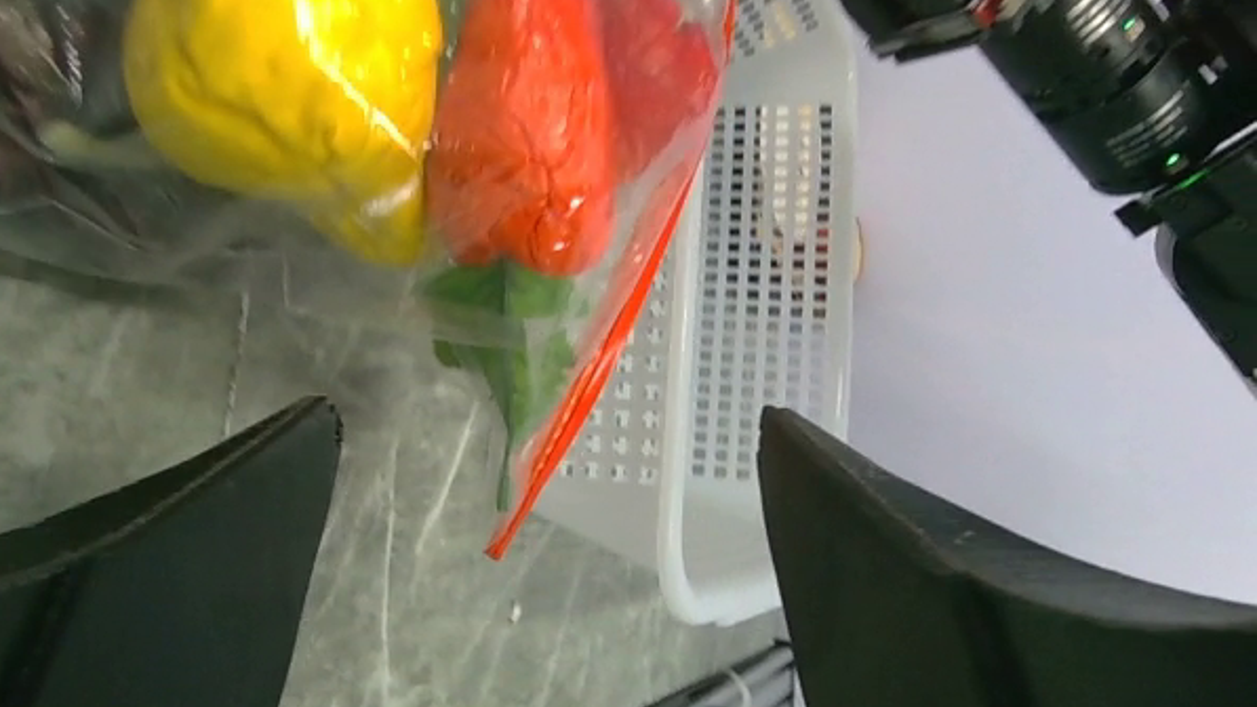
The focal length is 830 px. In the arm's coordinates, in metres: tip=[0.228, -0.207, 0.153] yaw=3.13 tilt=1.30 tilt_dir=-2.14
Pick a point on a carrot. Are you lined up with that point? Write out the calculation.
Carrot: at (531, 66)
Spot straight below the gripper: (87, 404)
Error right in the picture ≈ 0.006 m
Error up in the picture ≈ 0.070 m
Picture right, in the arm's axes = (cos(yaw), sin(yaw)) = (cos(3.13), sin(3.13)) = (-1.000, 0.012)
Picture up, in the arm's axes = (-sin(yaw), cos(yaw)) = (-0.012, -1.000)
Move = error right × picture right + error up × picture up = 0.006 × (-1.000, 0.012) + 0.070 × (-0.012, -1.000) = (-0.007, -0.070) m
New position = tip + move = (0.228, -0.207) + (-0.007, -0.070) = (0.221, -0.277) m
Distance to move = √((-0.007)² + (-0.070)²) = 0.070 m
Lined up (within 0.02 m)? 0.070 ≥ 0.02, so no
